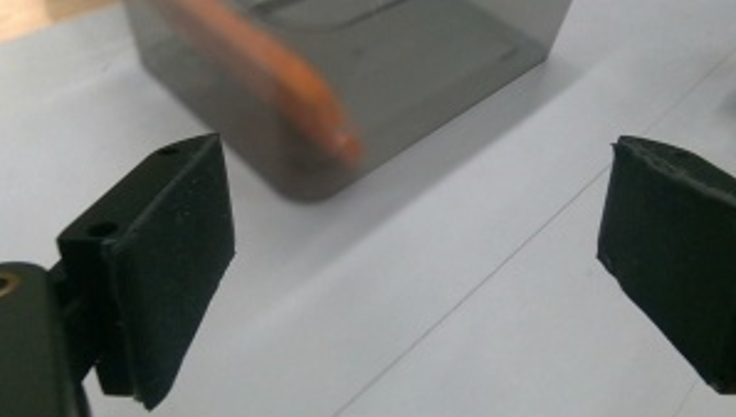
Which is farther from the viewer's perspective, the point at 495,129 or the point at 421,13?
the point at 495,129

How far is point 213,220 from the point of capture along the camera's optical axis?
10.1 centimetres

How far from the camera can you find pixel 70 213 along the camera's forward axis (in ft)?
0.811

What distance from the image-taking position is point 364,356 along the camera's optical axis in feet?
0.702

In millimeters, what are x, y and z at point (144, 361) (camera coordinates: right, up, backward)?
(-33, -23, -79)

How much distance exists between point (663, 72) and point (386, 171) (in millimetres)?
225

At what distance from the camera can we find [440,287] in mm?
238

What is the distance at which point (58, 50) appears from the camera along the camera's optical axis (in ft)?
1.059

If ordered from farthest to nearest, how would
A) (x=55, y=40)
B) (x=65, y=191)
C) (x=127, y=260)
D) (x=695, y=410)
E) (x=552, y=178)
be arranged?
(x=55, y=40)
(x=552, y=178)
(x=65, y=191)
(x=695, y=410)
(x=127, y=260)

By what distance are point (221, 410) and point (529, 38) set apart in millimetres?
260

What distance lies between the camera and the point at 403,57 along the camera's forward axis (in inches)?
9.11

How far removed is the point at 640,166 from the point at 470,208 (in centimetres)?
17.4

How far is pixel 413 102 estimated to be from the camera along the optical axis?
0.263 meters

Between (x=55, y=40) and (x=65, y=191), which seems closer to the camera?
(x=65, y=191)

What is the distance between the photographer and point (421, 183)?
277 millimetres

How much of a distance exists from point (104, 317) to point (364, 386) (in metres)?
0.145

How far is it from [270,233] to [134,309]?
173mm

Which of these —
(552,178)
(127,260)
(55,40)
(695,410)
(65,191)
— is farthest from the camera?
(55,40)

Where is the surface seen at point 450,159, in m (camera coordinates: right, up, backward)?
(0.045, 0.027, -0.291)

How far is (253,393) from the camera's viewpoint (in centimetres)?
20.0

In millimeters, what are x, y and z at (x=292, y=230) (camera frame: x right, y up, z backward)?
(-35, -10, -251)

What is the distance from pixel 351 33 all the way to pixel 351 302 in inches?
4.29
